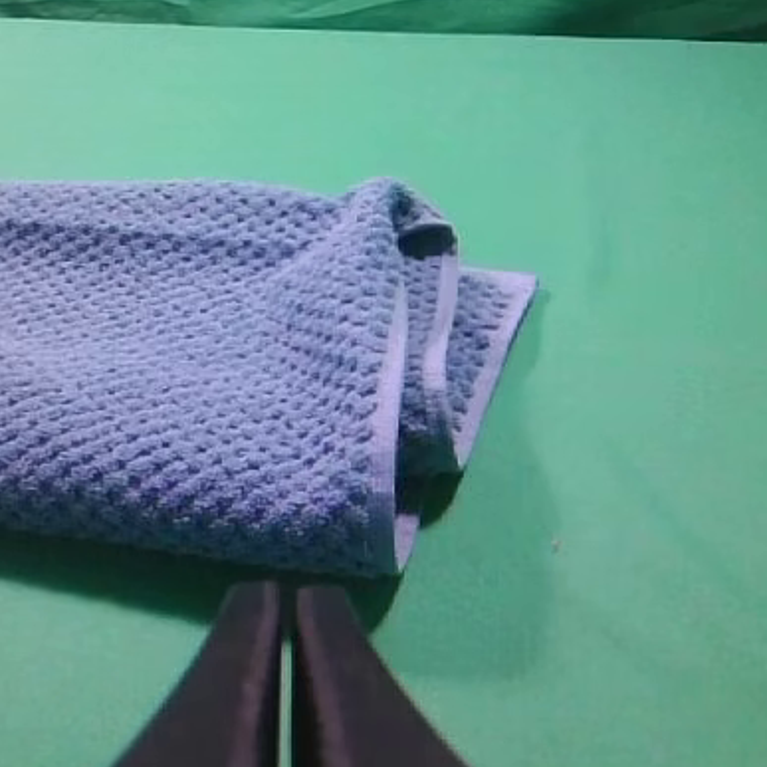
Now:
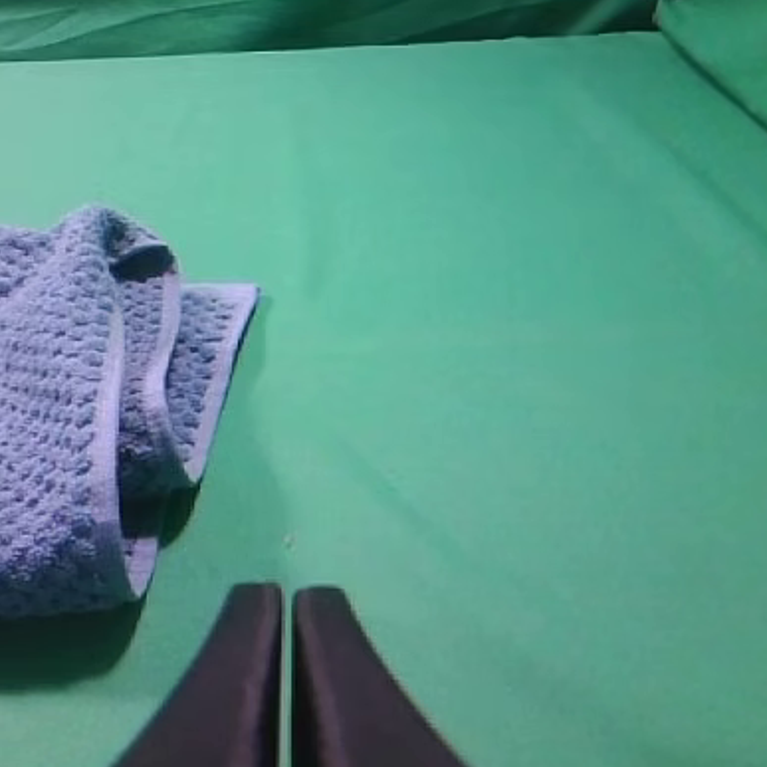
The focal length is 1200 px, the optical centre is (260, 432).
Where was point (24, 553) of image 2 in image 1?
[299, 509]
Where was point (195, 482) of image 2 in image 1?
[461, 468]
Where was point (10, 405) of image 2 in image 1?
[290, 364]
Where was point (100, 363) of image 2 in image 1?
[385, 335]
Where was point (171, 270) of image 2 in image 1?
[450, 251]
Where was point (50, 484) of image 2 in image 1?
[328, 447]
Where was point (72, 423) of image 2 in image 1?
[355, 390]
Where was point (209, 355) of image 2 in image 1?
[483, 342]
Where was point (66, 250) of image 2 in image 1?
[357, 219]
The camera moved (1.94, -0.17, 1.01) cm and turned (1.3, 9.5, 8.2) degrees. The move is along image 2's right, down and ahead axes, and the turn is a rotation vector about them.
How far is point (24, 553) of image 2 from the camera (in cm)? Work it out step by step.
In image 1: (299, 509)
Lens distortion: small
Corrected for the turn = (299, 509) rotated by (-1.3, -9.5, -8.2) degrees = (112, 545)
Disparity in x = 112 − 24 = 88 px
Pixels from centre = 112 − 260 = -148 px
Depth = (focal length × move right − pixels from centre × move ahead) ÷ disparity = (1200 × 1.94 − (-148) × 1.01) ÷ 88 = (2328 − (-149.48)) ÷ 88 = 2477.48 ÷ 88 = 28.2 cm
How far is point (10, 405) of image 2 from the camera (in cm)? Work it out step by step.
In image 1: (290, 364)
Lens distortion: small
Corrected for the turn = (290, 364) rotated by (-1.3, -9.5, -8.2) degrees = (82, 401)
Disparity in x = 82 − 10 = 72 px
Pixels from centre = 82 − 260 = -178 px
Depth = (focal length × move right − pixels from centre × move ahead) ÷ disparity = (1200 × 1.94 − (-178) × 1.01) ÷ 72 = (2328 − (-179.78)) ÷ 72 = 2507.78 ÷ 72 = 34.8 cm
